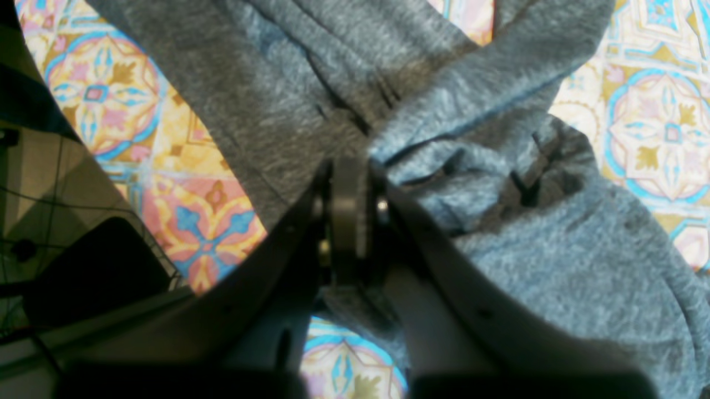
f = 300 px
distance between the spot at pixel (x=286, y=89) and the t-shirt @ (x=277, y=83) - 0.6 centimetres
the spot at pixel (x=26, y=264) depth value - 91.7 centimetres
the spot at pixel (x=286, y=89) distance from viewpoint - 16.6 centimetres
